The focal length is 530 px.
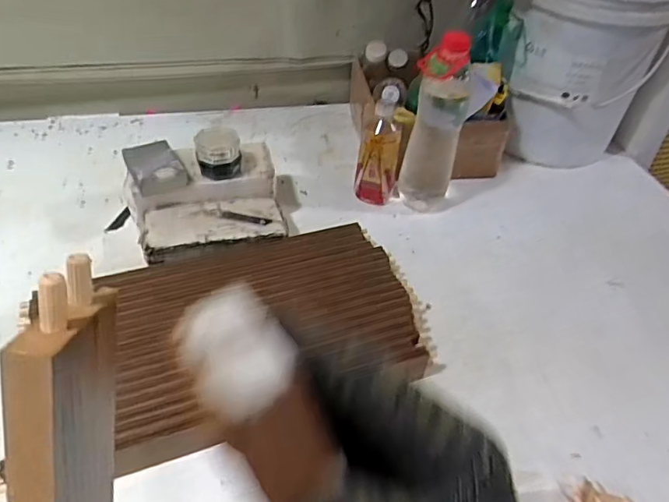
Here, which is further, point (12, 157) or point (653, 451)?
point (12, 157)

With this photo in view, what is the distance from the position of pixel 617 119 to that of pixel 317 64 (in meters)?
0.626

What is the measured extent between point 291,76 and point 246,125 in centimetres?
15.5

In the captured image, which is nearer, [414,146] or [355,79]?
[414,146]

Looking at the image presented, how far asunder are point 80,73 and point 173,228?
1.778ft

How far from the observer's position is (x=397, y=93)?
3.098 feet

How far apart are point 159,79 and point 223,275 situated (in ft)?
2.033

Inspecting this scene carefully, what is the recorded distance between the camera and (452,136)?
0.830m

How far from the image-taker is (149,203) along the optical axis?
811 mm

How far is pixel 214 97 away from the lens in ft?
3.872

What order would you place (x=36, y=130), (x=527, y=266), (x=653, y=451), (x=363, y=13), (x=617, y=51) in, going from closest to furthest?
(x=653, y=451), (x=527, y=266), (x=617, y=51), (x=36, y=130), (x=363, y=13)

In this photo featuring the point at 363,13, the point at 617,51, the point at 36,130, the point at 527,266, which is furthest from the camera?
the point at 363,13

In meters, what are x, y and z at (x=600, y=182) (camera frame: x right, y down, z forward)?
(0.524, -0.135, 1.047)

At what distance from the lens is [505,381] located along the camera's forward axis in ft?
2.232

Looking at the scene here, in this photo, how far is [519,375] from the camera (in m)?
0.694

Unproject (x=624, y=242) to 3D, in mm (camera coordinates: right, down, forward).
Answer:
(485, -14, 888)

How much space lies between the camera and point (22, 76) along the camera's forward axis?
1067 millimetres

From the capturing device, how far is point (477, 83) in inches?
34.54

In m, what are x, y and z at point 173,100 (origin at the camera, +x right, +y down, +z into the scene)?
(-0.355, -0.332, 1.166)

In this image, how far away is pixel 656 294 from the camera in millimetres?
788

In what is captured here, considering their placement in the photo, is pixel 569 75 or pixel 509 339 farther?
pixel 569 75

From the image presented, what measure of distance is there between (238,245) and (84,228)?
0.280m

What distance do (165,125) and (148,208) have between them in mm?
366
